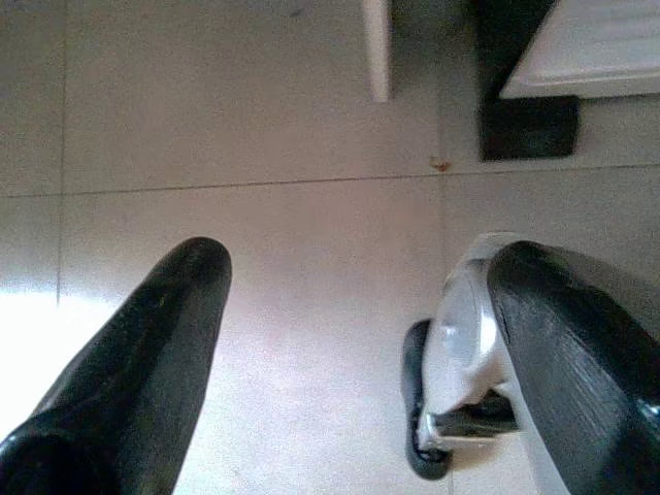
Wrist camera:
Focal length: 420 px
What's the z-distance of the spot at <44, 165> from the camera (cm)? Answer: 64.5 cm.
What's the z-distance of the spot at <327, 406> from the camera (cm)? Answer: 56.1 cm.
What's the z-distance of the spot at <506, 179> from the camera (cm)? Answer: 54.9 cm.
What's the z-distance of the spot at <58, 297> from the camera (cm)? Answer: 61.4 cm.
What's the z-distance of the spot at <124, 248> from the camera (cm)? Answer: 60.2 cm.
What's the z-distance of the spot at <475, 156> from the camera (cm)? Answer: 55.6 cm.
